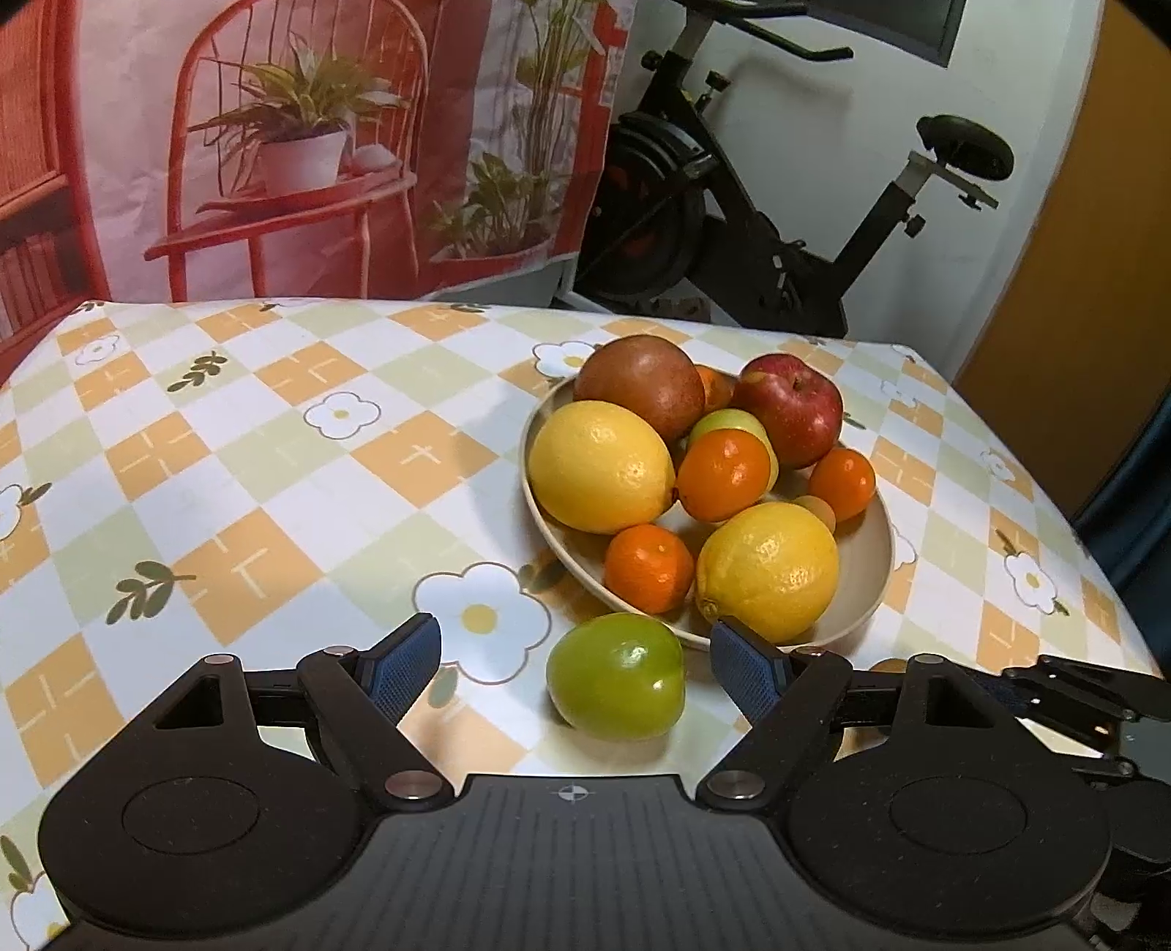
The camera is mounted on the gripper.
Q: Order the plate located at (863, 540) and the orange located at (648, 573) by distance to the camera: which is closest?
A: The orange
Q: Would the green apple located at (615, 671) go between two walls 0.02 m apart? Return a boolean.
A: False
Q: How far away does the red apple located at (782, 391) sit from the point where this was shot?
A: 0.267 m
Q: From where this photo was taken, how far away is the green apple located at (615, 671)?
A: 0.163 m
